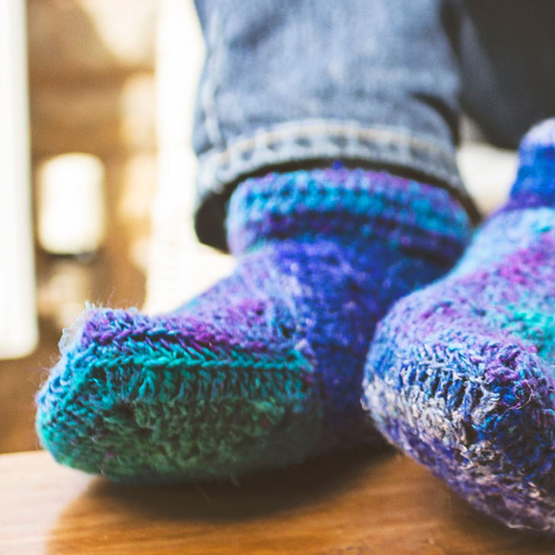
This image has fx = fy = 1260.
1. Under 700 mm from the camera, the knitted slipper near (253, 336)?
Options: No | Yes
Yes
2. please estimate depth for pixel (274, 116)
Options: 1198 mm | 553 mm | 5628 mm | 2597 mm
553 mm
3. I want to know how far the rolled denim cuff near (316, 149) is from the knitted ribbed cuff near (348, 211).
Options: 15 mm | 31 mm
31 mm
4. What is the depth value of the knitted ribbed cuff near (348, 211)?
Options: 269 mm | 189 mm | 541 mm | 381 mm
541 mm
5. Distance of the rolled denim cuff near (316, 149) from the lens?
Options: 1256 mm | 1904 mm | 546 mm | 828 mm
546 mm
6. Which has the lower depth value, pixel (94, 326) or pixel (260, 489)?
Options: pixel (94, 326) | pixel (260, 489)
pixel (94, 326)
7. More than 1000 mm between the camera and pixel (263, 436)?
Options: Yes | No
No
